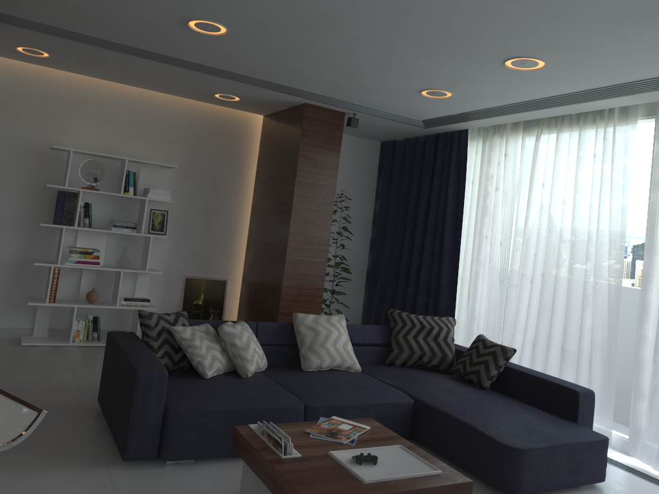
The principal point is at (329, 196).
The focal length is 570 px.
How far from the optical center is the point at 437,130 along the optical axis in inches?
238

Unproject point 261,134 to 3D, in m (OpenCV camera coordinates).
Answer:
(-0.76, -0.69, 6.36)

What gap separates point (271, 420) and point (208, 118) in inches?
149

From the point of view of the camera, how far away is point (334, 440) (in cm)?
271

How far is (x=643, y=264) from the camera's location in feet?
13.8

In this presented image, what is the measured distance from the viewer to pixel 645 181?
4312 mm

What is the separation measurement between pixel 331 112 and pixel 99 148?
7.66ft

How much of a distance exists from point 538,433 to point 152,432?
2.21 m

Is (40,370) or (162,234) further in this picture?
(162,234)

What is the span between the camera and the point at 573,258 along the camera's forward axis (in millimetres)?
4603

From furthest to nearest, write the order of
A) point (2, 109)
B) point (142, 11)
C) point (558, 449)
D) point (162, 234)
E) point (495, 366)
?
point (162, 234), point (2, 109), point (495, 366), point (142, 11), point (558, 449)

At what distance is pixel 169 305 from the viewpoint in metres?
6.01

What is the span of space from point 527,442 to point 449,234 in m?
2.85

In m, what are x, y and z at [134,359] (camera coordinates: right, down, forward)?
(-1.08, 0.90, 3.15)

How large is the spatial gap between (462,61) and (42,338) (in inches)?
177

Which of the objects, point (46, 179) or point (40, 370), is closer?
point (40, 370)

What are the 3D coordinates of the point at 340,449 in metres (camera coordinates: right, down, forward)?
(0.05, 1.17, 2.63)

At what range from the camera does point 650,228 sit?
160 inches

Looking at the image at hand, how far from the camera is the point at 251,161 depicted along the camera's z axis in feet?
21.2

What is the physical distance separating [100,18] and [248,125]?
2.77 m

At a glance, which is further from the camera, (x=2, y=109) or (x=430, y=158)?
(x=430, y=158)

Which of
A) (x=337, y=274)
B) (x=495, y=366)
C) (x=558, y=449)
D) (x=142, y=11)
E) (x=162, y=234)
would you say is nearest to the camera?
(x=558, y=449)

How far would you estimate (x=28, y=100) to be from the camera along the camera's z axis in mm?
5358
